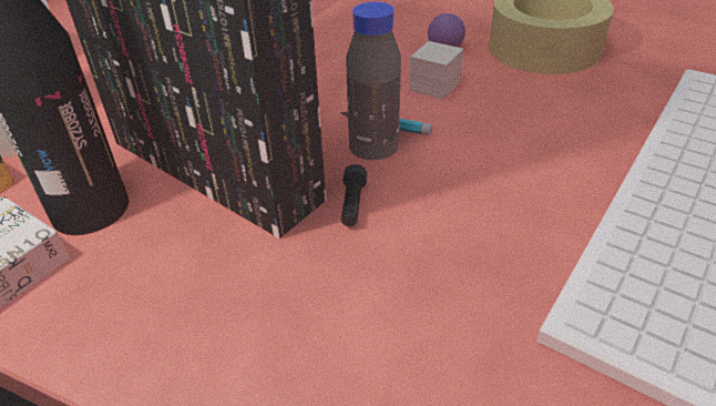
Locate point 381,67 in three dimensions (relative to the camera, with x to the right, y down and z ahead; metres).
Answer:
(0.017, -0.100, 0.421)

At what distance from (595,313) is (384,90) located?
0.21 metres

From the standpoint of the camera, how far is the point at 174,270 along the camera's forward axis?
385 millimetres

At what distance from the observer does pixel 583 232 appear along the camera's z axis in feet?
1.33

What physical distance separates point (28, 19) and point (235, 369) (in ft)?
0.79

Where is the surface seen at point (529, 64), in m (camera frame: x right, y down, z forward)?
(0.170, -0.138, 0.577)

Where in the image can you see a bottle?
(374, 82)

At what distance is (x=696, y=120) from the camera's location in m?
0.48

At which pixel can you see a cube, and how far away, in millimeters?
(436, 69), 530 millimeters

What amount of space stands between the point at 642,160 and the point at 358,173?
21.4cm

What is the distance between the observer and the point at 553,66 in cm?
57.1

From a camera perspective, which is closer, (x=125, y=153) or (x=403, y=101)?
(x=125, y=153)

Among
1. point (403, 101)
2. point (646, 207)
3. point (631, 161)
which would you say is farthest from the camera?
point (403, 101)

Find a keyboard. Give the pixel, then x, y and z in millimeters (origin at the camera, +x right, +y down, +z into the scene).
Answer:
(696, 265), at (204, 38, 359)

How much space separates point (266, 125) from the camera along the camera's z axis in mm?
346

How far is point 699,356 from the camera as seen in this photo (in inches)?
12.35

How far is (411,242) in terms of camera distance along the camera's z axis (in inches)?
15.83

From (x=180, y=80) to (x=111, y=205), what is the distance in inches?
4.50

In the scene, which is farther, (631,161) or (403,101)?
(403,101)

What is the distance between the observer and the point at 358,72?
0.43 m
